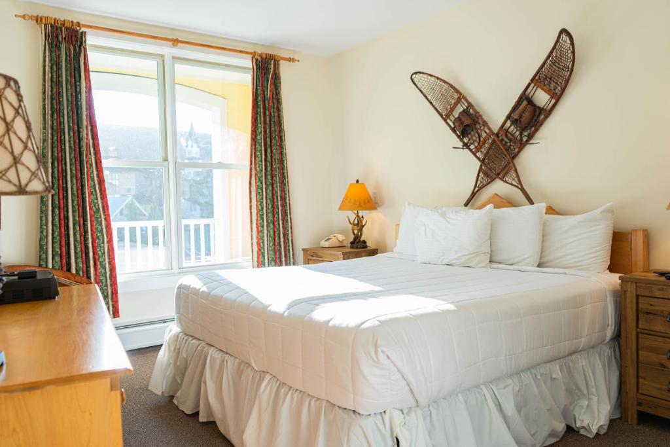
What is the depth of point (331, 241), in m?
4.781
